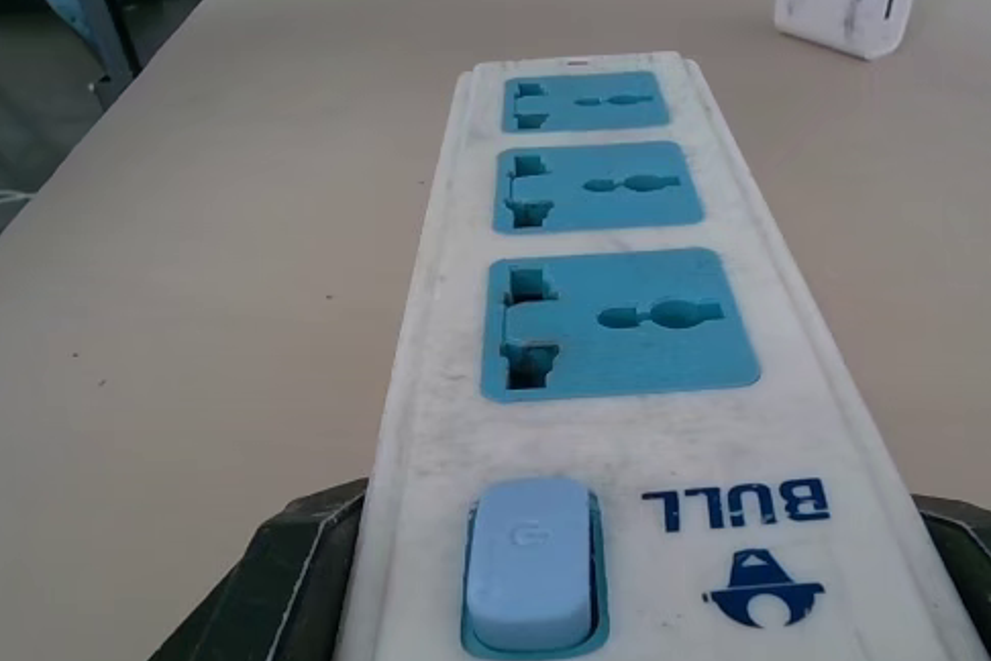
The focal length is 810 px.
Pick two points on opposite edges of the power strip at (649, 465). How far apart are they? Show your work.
Real size: about 5.7 cm
Opposite edges: (386, 412), (919, 521)
Size in the image = sqrt((919 - 386)^2 + (521 - 412)^2) = 544 px
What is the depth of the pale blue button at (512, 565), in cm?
7.2
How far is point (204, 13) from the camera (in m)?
0.353
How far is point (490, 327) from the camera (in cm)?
10.5
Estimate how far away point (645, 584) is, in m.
0.072
